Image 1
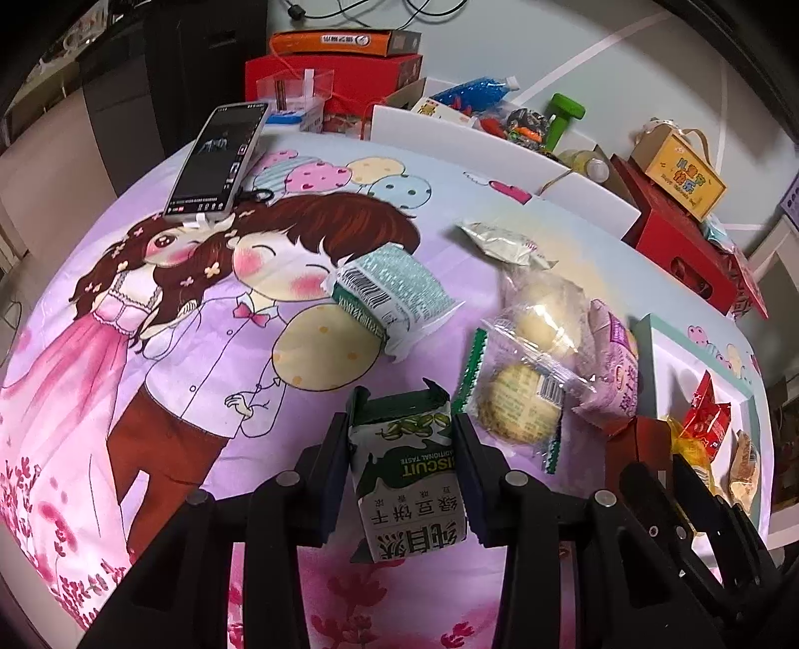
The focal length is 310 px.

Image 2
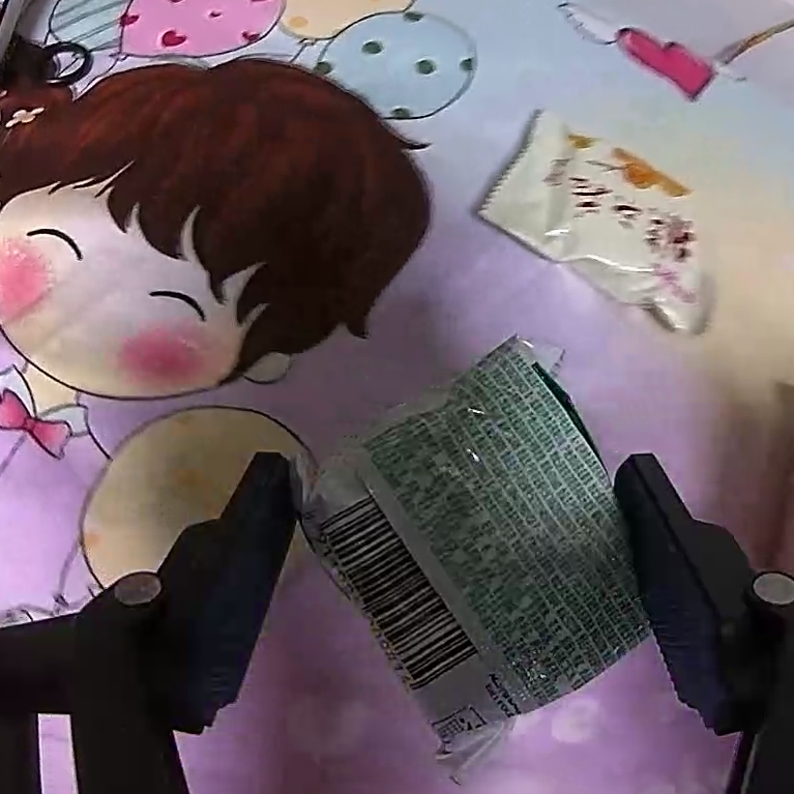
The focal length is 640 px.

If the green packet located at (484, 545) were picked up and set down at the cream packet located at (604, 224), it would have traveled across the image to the right.
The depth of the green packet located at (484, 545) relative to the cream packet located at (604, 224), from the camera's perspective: closer.
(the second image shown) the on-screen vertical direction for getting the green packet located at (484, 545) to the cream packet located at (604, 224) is up
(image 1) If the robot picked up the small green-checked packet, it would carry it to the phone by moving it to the left in the frame.
